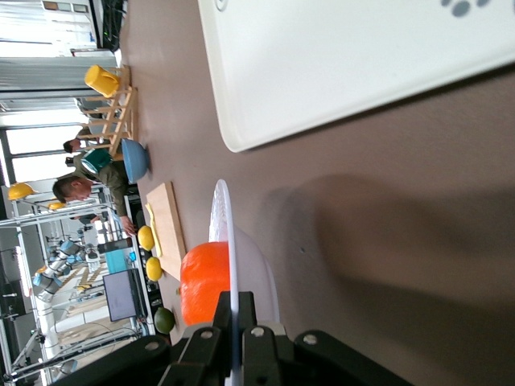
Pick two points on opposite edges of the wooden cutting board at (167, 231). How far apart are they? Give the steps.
True size ≈ 23.7 cm
Edges: (158, 187), (177, 279)
Size in pixels = √((177 - 158)² + (279 - 187)²) = 94 px
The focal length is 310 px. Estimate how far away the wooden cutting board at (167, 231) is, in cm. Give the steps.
Depth = focal length × true size / size in pixels = 310 × 23.7 / 94 = 78.2 cm
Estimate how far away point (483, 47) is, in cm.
13.2
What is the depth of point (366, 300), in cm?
22.3
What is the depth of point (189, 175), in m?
0.571
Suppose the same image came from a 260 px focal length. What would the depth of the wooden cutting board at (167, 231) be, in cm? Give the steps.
Depth = focal length × true size / size in pixels = 260 × 23.7 / 94 = 65.6 cm
